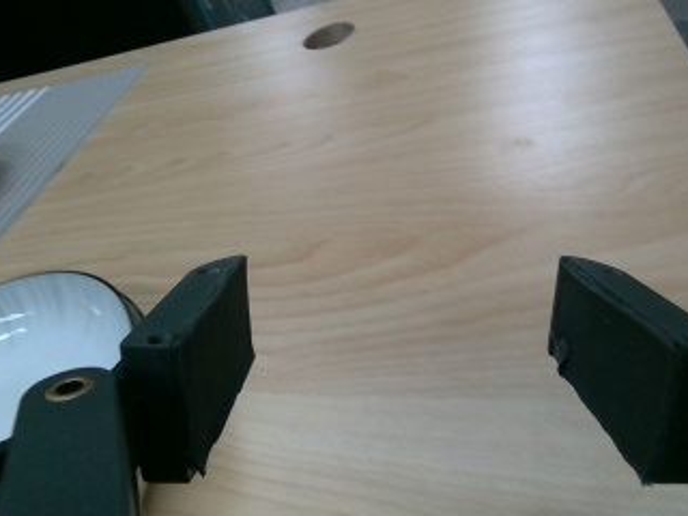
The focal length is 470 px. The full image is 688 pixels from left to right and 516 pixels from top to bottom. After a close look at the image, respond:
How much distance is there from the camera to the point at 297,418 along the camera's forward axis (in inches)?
7.40

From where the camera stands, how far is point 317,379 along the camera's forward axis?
0.197 m

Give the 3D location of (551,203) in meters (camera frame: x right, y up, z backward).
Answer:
(0.099, 0.026, -0.218)

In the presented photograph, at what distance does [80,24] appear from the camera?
3.952ft

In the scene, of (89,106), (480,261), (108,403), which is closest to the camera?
(108,403)

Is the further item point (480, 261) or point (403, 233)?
point (403, 233)

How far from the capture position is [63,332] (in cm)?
22.2

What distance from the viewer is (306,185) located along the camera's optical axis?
0.285 metres

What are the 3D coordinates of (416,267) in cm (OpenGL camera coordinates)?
(3.4, -0.5, -21.9)

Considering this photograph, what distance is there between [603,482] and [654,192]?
5.19 inches

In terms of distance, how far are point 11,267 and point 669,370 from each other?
1.248 ft

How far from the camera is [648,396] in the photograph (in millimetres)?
67

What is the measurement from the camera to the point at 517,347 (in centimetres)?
17.8

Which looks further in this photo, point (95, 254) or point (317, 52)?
point (317, 52)

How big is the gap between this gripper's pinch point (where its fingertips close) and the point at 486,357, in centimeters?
8.6

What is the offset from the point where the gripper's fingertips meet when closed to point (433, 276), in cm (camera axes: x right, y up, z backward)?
(2.8, -0.2, -10.0)

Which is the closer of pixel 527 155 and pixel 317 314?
pixel 317 314

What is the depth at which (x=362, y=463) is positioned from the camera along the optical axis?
168 mm

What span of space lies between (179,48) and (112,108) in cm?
11.5

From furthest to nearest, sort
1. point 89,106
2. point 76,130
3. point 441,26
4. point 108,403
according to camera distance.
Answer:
point 89,106 > point 76,130 > point 441,26 > point 108,403

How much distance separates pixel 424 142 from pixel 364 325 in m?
0.127

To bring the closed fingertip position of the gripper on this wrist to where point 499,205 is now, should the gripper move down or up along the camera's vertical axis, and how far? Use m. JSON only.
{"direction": "up", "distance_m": 0.032}

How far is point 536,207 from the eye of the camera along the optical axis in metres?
0.219

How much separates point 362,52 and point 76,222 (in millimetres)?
254

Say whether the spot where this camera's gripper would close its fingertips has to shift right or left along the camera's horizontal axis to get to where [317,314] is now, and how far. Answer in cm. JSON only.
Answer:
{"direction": "left", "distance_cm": 2.6}

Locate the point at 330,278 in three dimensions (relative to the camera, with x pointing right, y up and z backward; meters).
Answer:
(-0.007, -0.010, -0.231)

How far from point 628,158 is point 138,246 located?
28.1cm
